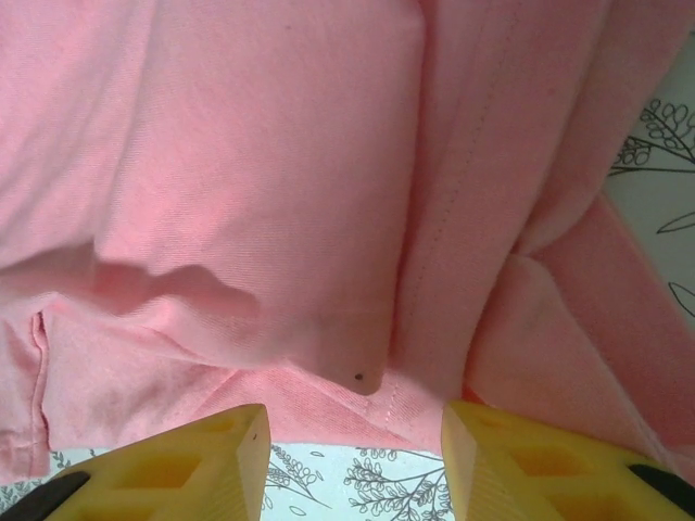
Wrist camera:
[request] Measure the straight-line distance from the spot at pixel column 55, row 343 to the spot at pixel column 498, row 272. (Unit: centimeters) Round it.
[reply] 18
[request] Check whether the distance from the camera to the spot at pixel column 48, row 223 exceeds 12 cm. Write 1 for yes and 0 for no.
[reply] 1
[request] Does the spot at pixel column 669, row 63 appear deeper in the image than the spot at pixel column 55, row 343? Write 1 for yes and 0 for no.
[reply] 0
